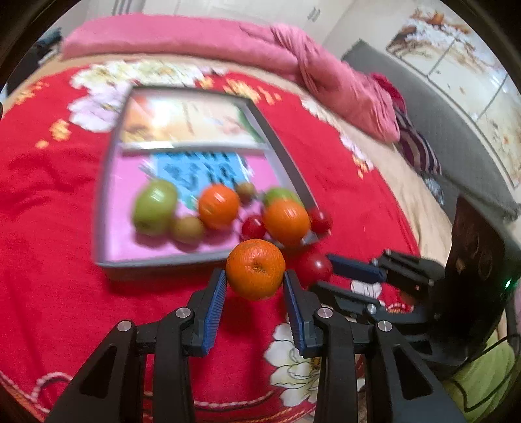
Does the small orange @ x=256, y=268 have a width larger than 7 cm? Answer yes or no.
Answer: No.
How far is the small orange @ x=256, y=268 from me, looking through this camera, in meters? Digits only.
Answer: 0.112
